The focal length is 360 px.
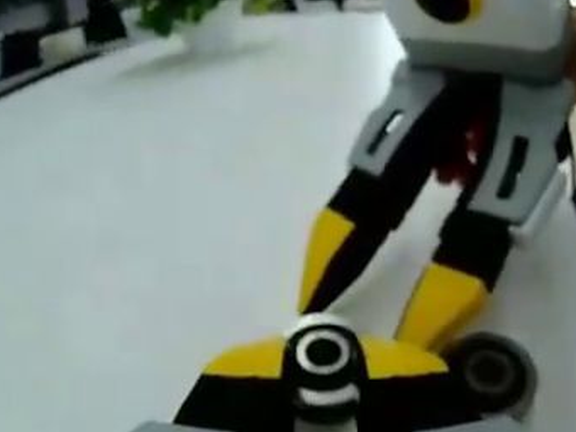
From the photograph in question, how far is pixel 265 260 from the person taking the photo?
0.652ft

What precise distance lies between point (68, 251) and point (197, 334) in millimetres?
122

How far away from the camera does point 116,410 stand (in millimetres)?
125

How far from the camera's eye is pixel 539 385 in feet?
0.372

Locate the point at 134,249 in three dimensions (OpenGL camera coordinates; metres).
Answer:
(-0.096, -0.023, -0.212)

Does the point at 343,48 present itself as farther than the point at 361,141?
Yes

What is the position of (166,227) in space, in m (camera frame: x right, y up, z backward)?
(-0.080, -0.009, -0.229)

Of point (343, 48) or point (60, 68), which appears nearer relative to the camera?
point (343, 48)

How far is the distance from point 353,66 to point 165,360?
543 mm

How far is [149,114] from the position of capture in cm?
43.1

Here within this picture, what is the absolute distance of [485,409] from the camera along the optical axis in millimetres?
97

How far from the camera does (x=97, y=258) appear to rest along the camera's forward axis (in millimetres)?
206

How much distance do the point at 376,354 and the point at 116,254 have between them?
0.173 meters

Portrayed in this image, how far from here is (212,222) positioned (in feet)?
0.757

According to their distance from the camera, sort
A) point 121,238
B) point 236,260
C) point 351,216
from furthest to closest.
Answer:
point 121,238
point 236,260
point 351,216

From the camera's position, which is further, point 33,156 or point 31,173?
point 33,156

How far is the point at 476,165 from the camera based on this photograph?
12.3 centimetres

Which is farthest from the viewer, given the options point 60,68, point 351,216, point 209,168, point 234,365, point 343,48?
point 60,68

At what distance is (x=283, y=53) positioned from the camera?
2.264ft

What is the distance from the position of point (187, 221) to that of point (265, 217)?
0.171ft

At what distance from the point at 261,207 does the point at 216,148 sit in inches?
4.42

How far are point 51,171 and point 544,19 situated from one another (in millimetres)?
406

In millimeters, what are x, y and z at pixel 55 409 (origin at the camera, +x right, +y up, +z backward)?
(-105, -90, -121)
